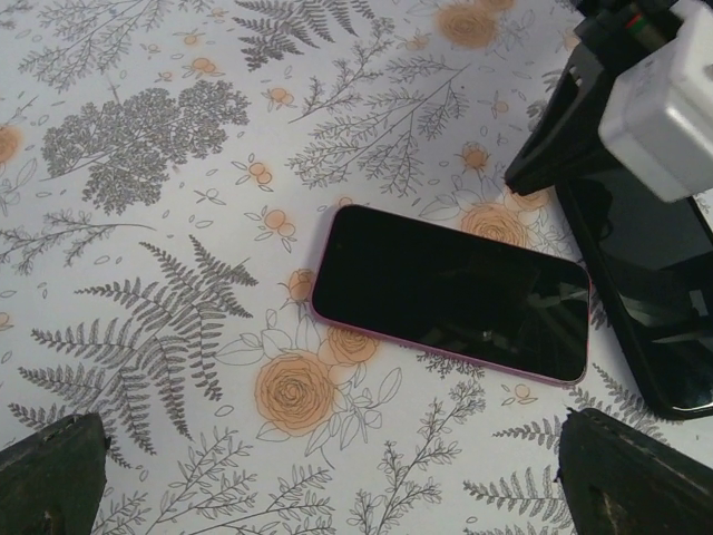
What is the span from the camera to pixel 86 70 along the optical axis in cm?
31.2

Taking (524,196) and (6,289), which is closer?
(6,289)

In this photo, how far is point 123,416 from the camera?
0.746 feet

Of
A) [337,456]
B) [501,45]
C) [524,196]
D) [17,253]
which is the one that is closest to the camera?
[337,456]

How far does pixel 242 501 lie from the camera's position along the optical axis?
21.9cm

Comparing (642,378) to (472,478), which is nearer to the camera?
(472,478)

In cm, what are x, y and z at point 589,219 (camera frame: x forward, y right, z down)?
(28.9, 13.5, -2.8)

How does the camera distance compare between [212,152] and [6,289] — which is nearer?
[6,289]

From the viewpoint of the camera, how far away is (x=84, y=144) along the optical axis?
0.944 feet

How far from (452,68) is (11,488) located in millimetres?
344

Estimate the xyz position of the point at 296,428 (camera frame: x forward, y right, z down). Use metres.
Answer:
(0.234, -0.029, 0.079)

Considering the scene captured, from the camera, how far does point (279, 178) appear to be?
0.291 meters

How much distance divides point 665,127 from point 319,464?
0.194 metres

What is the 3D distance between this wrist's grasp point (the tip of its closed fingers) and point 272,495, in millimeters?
149

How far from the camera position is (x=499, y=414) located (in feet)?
0.812

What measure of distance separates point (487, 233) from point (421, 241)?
0.144 feet

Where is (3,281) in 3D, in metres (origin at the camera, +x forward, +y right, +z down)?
(0.248, -0.193, 0.008)

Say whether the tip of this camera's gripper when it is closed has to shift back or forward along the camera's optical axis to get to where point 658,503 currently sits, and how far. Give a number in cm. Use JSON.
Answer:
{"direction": "back", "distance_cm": 2.5}

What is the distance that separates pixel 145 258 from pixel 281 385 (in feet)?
0.344

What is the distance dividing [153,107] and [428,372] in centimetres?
23.8

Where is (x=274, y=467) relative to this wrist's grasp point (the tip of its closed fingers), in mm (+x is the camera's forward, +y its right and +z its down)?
(131, -34, 61)

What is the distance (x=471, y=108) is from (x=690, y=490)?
297 mm

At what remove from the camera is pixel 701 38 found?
16.8 centimetres

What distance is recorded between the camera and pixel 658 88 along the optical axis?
0.166m

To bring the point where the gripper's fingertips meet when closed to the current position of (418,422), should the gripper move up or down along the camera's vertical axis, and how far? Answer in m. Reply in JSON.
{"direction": "down", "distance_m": 0.043}

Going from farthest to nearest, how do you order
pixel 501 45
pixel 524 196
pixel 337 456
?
pixel 501 45, pixel 524 196, pixel 337 456

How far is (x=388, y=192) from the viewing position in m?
0.295
